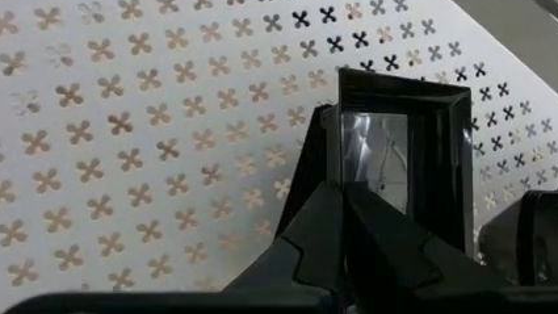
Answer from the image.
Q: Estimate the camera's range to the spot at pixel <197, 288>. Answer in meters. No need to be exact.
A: roughly 0.14 m
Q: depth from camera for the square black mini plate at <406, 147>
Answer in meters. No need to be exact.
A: roughly 0.13 m
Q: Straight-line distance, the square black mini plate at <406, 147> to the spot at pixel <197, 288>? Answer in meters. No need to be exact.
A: roughly 0.08 m
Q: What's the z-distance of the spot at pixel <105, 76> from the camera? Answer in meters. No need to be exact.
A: roughly 0.13 m
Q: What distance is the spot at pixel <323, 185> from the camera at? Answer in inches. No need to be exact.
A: roughly 4 in
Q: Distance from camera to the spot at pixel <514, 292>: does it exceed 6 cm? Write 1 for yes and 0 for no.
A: 0
